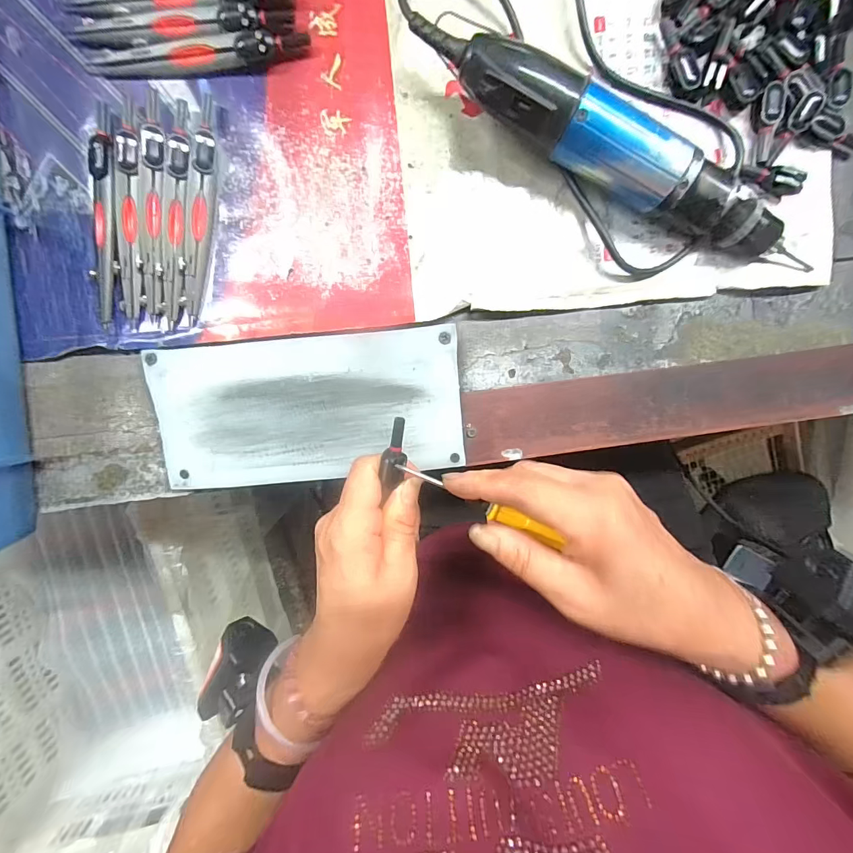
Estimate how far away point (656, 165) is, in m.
0.22
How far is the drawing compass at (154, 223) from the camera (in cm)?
25.0
